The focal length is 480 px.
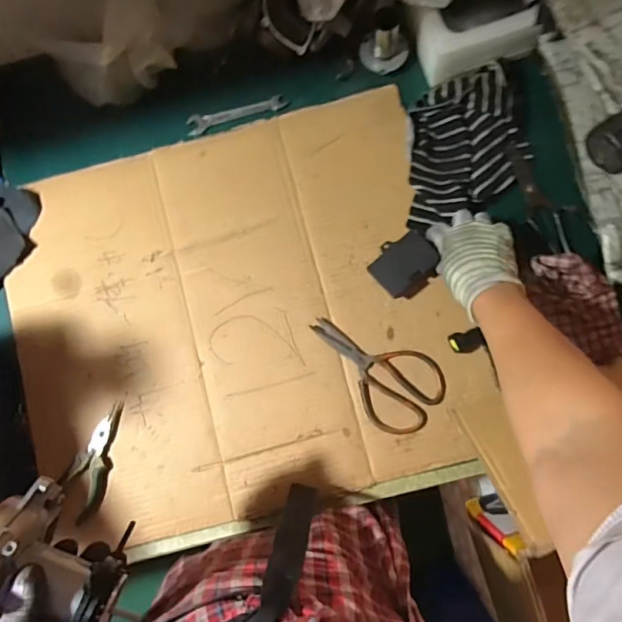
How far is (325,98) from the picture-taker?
71.8cm

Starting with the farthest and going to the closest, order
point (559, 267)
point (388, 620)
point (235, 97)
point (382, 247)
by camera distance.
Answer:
point (235, 97) → point (382, 247) → point (559, 267) → point (388, 620)

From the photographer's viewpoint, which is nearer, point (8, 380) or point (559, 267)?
point (559, 267)

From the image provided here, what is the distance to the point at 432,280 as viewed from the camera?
63.9 centimetres

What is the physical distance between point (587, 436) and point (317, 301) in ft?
1.31

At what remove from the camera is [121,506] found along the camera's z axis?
0.62 m

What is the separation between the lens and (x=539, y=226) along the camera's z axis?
2.111ft

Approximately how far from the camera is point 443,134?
26.10 inches

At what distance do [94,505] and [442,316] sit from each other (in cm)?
51.4

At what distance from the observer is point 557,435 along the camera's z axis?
32.2cm

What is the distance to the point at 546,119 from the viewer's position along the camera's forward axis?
0.68 meters

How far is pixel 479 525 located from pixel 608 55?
555 millimetres

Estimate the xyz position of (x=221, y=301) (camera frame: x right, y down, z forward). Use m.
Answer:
(-0.121, -0.012, 0.661)

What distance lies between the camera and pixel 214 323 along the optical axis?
660 mm

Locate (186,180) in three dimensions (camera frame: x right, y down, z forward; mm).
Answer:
(-175, -182, 691)

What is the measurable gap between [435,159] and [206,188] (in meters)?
0.32

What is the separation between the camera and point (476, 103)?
25.36 inches

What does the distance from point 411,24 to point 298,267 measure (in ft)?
1.21

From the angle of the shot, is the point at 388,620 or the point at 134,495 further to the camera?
the point at 134,495

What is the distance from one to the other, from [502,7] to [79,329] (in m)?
0.72

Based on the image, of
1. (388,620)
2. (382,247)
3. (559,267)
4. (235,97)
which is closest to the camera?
(388,620)

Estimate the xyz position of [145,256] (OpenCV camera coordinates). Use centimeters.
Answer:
(-23.2, -7.6, 68.8)

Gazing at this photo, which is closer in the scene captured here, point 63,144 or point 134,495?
point 134,495
